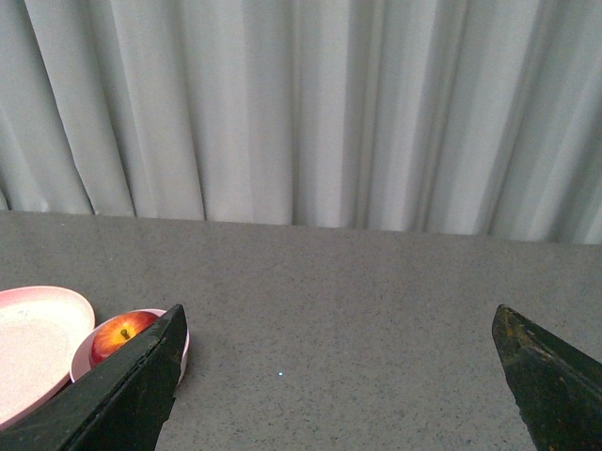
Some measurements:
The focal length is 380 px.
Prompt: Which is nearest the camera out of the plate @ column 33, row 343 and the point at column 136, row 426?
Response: The point at column 136, row 426

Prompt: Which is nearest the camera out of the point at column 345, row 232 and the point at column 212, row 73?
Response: The point at column 212, row 73

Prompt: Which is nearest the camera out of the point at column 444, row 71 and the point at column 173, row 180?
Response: The point at column 444, row 71

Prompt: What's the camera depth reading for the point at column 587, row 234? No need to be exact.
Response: Around 696 mm

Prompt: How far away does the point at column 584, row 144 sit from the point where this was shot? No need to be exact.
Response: Around 618 mm

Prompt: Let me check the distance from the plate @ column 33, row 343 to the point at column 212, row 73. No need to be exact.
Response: Around 466 mm

